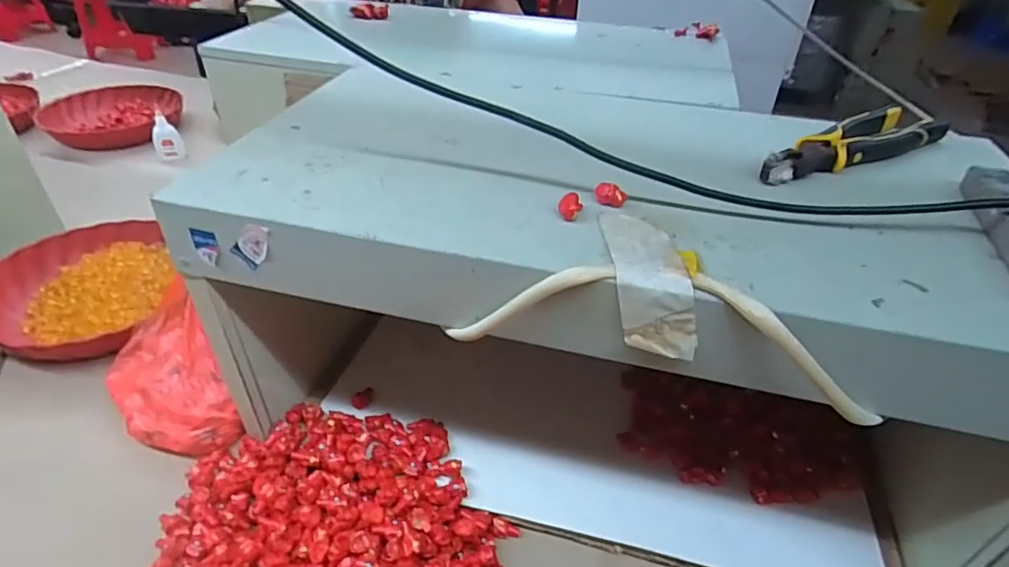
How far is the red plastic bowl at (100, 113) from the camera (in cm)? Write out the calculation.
Opposite edges: (36, 124), (183, 106)
Physical size: about 30.4 cm
Size in pixels = sqrt((183 - 36)^2 + (124 - 106)^2) = 148 px
Focal length: about 550 px
Depth = focal length * physical size / size in pixels = 550 * 30.4 / 148 = 113.0 cm
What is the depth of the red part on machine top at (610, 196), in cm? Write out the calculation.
Opposite edges: (593, 194), (627, 195)
Physical size: about 2.2 cm
Size in pixels = sqrt((627 - 593)^2 + (195 - 194)^2) = 34 px
Depth = focal length * physical size / size in pixels = 550 * 2.2 / 34 = 35.6 cm
